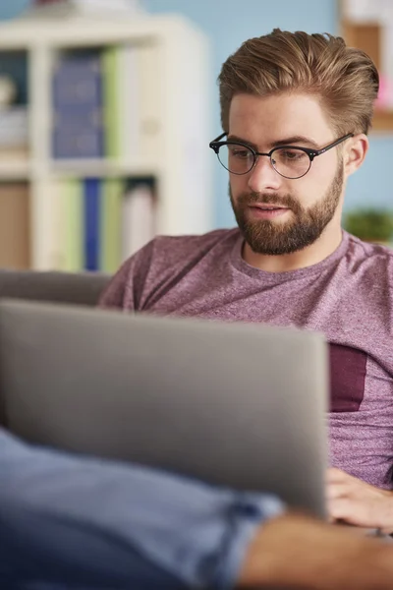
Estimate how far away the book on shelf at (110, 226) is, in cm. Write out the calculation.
Edges: (112, 179), (110, 273)
Actual span ~ 33.7 cm
Span in pixels = sqrt((112 - 110)**2 + (273 - 179)**2) = 94 px
Focal length ~ 850 px
Distance = focal length * actual span / span in pixels = 850 * 33.7 / 94 = 304.7 cm
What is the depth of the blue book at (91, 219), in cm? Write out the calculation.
Edges: (92, 178), (92, 271)
Actual span ~ 33.5 cm
Span in pixels = 271 - 178 = 93 px
Distance = focal length * actual span / span in pixels = 850 * 33.5 / 93 = 306.2 cm
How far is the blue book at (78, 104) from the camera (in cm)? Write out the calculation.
Edges: (78, 51), (78, 158)
Actual span ~ 38.1 cm
Span in pixels = 158 - 51 = 107 px
Distance = focal length * actual span / span in pixels = 850 * 38.1 / 107 = 302.7 cm
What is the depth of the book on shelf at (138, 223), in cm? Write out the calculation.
Edges: (128, 178), (128, 257)
Actual span ~ 27.9 cm
Span in pixels = 257 - 178 = 79 px
Distance = focal length * actual span / span in pixels = 850 * 27.9 / 79 = 300.2 cm
